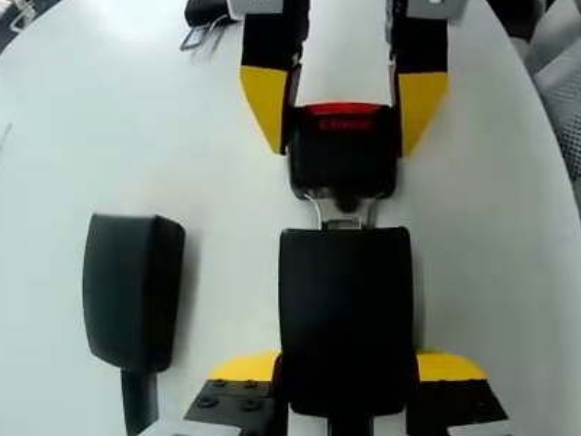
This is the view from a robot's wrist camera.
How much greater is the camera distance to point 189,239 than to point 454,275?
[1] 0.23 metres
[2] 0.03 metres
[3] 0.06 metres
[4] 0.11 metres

2

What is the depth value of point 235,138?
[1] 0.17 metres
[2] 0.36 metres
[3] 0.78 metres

1

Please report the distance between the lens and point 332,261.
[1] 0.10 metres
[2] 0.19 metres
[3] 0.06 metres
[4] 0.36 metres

1

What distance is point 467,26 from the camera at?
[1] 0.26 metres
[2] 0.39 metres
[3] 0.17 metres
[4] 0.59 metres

3

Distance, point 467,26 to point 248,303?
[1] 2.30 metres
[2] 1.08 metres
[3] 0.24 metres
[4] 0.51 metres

3

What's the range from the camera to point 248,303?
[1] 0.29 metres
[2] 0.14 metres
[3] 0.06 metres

2

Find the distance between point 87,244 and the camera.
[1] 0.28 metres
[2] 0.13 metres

2

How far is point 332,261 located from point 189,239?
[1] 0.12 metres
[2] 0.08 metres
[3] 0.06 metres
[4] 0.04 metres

2

